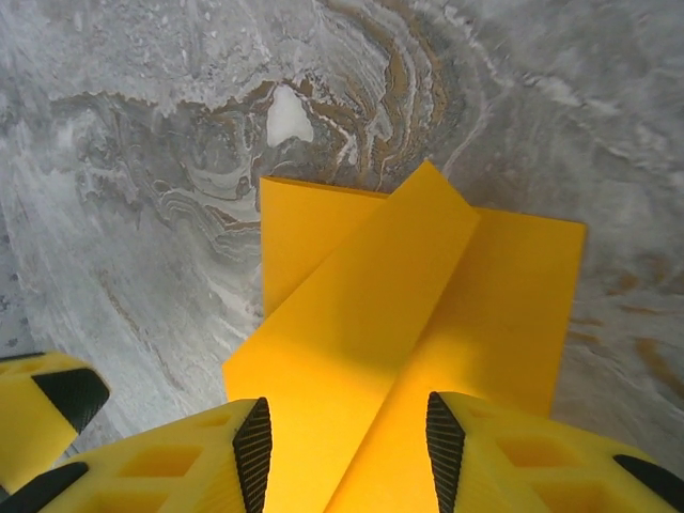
Euclidean the surface at (352, 167)–the surface at (472, 120) (cm): 4
proximity winner the surface at (625, 34) vs the surface at (199, 275): surface at (625, 34)
spatial distance the surface at (355, 293) to the surface at (199, 275) (cm): 10
closest between the surface at (472, 120) and the surface at (263, 356): surface at (472, 120)
farther from camera (the surface at (355, 293) vs the surface at (607, 419)): surface at (355, 293)
camera depth of the surface at (352, 167) (cm): 11
